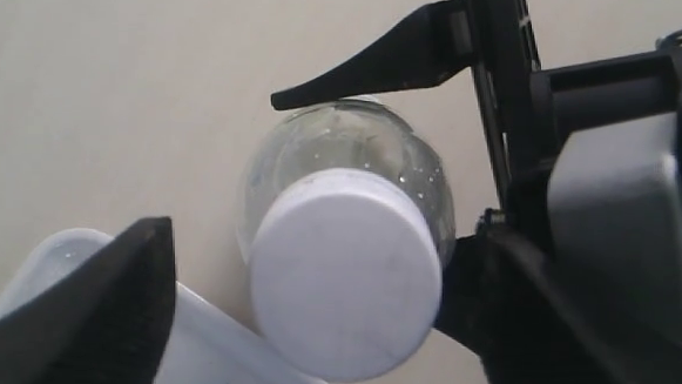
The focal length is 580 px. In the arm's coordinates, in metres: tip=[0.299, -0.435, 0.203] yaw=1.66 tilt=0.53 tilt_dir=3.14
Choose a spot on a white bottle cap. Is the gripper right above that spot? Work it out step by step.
White bottle cap: pixel (345, 271)
Going straight down, the gripper lands at: (331, 263)
Offset right in the image ≈ 0.002 m
Offset up in the image ≈ -0.001 m
Image right, in the arm's axes = (cos(yaw), sin(yaw)) = (cos(1.66), sin(1.66)) = (-0.089, 0.996)
Image up, in the arm's axes = (-sin(yaw), cos(yaw)) = (-0.996, -0.089)
Move = offset right · image right + offset up · image up = 0.002 · (-0.089, 0.996) + (-0.001) · (-0.996, -0.089) = (0.001, 0.002) m
Goal = tip + move = (0.299, -0.435) + (0.001, 0.002) = (0.300, -0.433) m
Distance to move = √(0.001² + 0.002²) = 0.002 m
Lined up (within 0.02 m)? 0.002 < 0.02, so yes
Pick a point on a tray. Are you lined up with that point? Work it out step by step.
Tray: pixel (61, 251)
Going straight down, the gripper lands at: (331, 263)
Offset right in the image ≈ -0.139 m
Offset up in the image ≈ -0.014 m (as if seen from straight overhead; perspective puts the point's pixel above the landing spot)
Image right, in the arm's axes = (cos(yaw), sin(yaw)) = (cos(1.66), sin(1.66)) = (-0.089, 0.996)
Image up, in the arm's axes = (-sin(yaw), cos(yaw)) = (-0.996, -0.089)
Move = offset right · image right + offset up · image up = -0.139 · (-0.089, 0.996) + (-0.014) · (-0.996, -0.089) = (0.026, -0.137) m
Goal = tip + move = (0.299, -0.435) + (0.026, -0.137) = (0.325, -0.572) m
Distance to move = √(0.026² + (-0.137)²) = 0.139 m
Lined up (within 0.02 m)? 0.139 ≥ 0.02, so no
